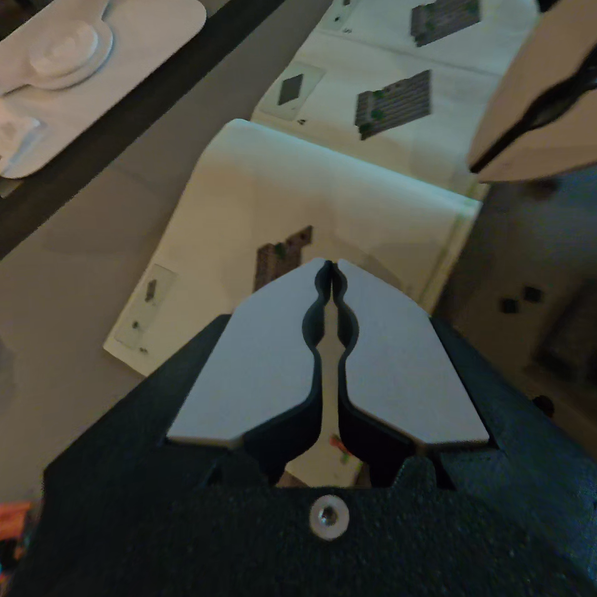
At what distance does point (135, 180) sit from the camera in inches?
10.63

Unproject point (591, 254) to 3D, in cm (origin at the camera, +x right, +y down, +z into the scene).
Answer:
(17.1, -2.6, 17.6)

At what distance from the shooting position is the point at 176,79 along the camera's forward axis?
0.290 meters

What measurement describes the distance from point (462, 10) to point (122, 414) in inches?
13.37

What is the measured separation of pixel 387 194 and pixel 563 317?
0.397 ft

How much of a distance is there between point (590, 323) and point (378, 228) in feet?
0.410

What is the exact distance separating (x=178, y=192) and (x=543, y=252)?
0.250 meters

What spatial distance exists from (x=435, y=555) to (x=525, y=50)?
0.157m

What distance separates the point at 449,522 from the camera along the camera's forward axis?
0.157 feet

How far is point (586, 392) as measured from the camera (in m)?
0.160

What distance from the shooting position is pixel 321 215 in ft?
0.661

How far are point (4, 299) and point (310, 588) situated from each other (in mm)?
307

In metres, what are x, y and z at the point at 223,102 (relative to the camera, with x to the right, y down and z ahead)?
(-0.058, -0.159, 0.272)

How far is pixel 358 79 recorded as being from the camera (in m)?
0.243

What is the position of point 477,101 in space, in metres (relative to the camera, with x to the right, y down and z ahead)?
(0.126, -0.138, 0.215)

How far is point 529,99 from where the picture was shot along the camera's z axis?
112 millimetres

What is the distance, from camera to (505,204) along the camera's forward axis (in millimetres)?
195

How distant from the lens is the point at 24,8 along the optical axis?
5.373ft
